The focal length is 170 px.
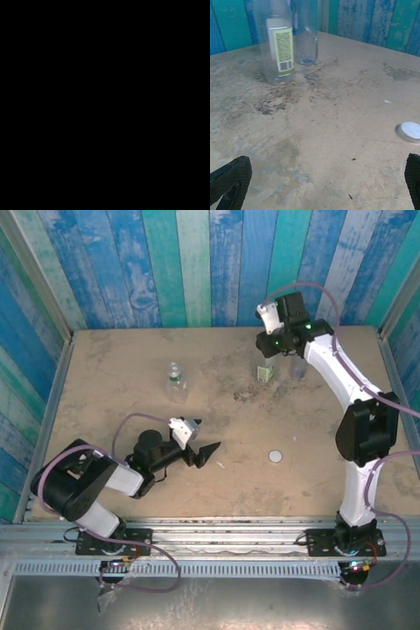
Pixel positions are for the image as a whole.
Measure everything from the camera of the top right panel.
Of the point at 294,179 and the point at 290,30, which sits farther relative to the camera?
the point at 290,30

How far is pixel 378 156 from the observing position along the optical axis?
0.226m

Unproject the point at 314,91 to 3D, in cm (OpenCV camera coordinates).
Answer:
(0.0, -2.9, 35.6)

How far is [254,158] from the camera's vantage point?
0.222 metres

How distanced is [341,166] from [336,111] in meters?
0.112

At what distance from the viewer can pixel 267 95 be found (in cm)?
33.9

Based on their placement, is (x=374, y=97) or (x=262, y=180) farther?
(x=374, y=97)

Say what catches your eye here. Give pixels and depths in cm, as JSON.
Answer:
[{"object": "table", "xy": [317, 131], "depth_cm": 26.2}, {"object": "loose cap", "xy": [411, 131], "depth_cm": 24.9}]

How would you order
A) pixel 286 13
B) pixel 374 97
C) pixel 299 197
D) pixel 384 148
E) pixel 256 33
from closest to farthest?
pixel 299 197 → pixel 384 148 → pixel 286 13 → pixel 374 97 → pixel 256 33

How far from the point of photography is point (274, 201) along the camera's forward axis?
0.588 feet

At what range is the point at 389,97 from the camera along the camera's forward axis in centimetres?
34.5

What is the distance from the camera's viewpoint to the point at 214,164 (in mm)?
214

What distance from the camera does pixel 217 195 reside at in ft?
0.234

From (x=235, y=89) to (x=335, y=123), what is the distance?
8.48 inches

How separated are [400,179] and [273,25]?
0.989ft

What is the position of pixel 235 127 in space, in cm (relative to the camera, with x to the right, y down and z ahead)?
(-11.9, 3.5, 26.5)

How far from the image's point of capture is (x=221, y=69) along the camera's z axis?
0.424 m

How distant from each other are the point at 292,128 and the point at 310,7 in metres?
0.279
